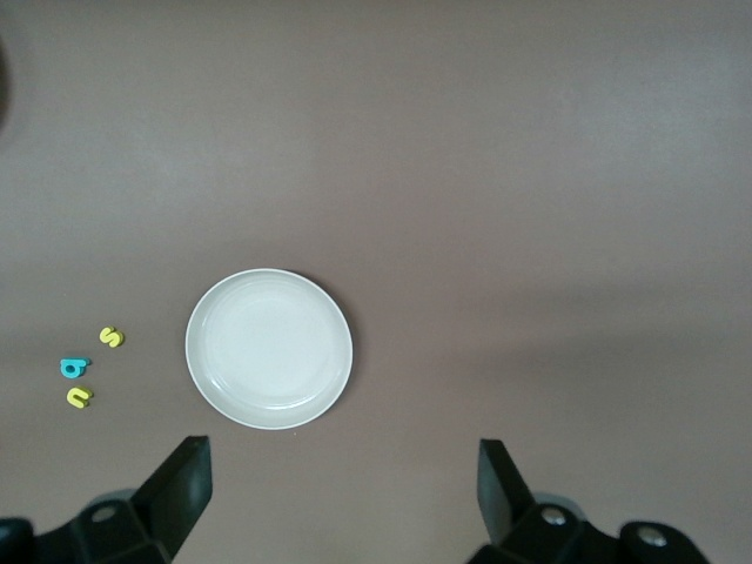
1. Sideways distance, fingertips to the beige plate at pixel (269, 348)? Roughly is fine.
left: 12 cm
2. What's the forward offset of the beige plate at pixel (269, 348) from the fingertips along the tool axis? Roughly is fine.
~39 cm
